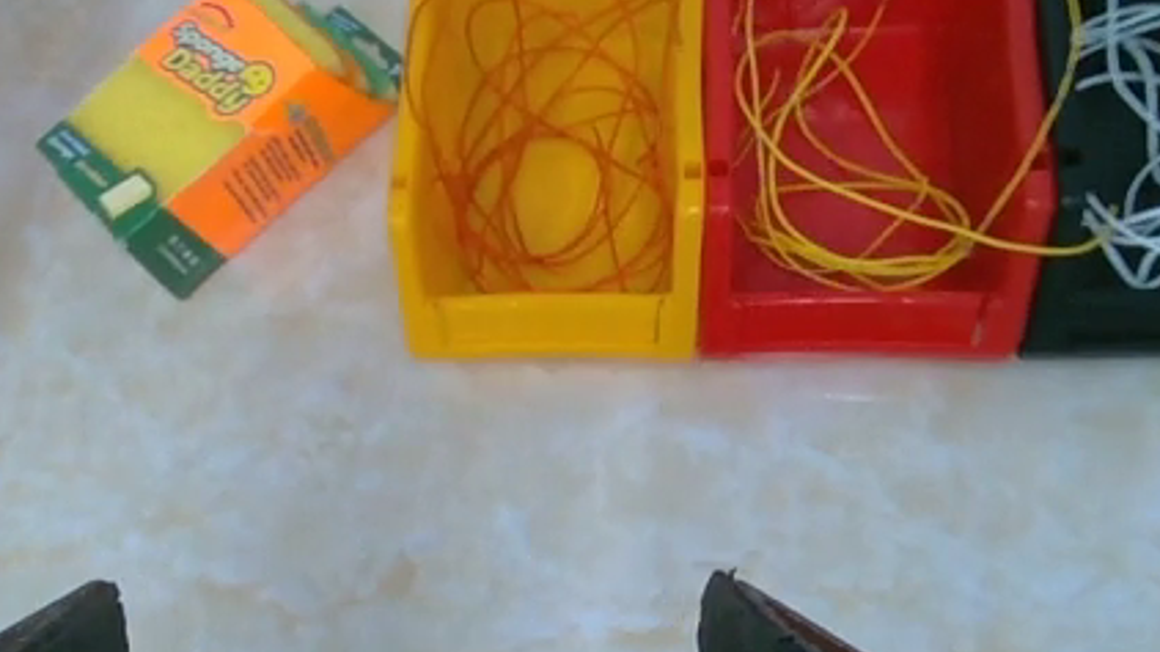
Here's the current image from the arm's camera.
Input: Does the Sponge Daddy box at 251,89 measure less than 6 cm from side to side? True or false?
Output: False
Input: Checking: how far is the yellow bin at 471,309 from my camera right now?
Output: 44.2 cm
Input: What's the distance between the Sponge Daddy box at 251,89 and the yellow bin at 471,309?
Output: 13.8 cm
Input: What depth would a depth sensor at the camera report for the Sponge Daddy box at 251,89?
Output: 46.4 cm
